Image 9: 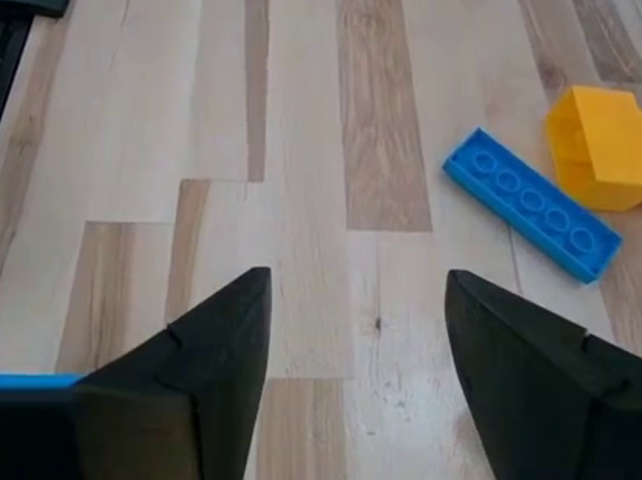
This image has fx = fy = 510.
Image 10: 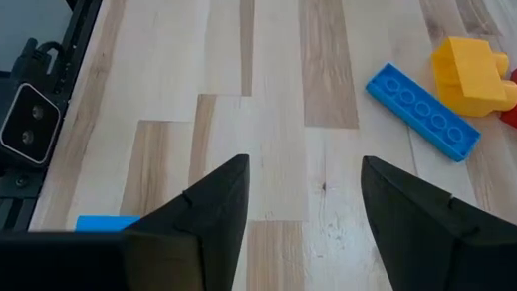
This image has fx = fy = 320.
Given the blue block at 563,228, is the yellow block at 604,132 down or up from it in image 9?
Up
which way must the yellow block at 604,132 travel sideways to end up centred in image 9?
Left
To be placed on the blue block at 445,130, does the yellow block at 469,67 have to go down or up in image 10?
Down
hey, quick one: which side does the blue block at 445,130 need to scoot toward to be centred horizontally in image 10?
Left
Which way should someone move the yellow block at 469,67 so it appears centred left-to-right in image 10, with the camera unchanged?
Left
